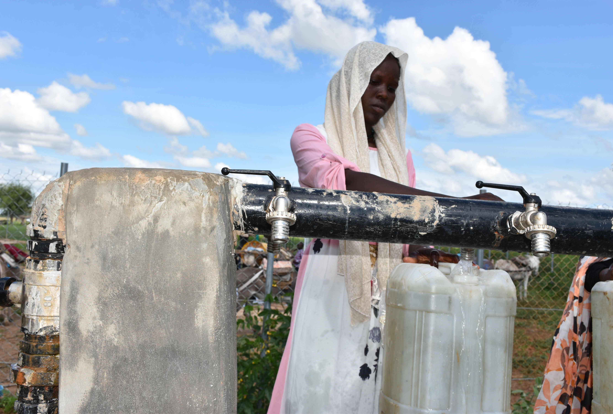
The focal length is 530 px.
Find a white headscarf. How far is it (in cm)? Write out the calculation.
Position in the image: (358, 152)
Edge pixels: (365, 42), (365, 321)
Size in the image = 321 - 42 = 279 px
Actual size ~ 82.9 cm
Depth = focal length * actual size / size in the image = 530 * 82.9 / 279 = 157.5 cm
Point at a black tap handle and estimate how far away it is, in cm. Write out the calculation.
Position in the image: (261, 173)
Edge pixels: (222, 168), (291, 184)
Size in the image = sqrt((291 - 222)**2 + (184 - 168)**2) = 71 px
Actual size ~ 11.0 cm
Depth = focal length * actual size / size in the image = 530 * 11.0 / 71 = 82.1 cm
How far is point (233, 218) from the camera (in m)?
0.827
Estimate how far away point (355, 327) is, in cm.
143.5
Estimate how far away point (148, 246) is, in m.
0.775
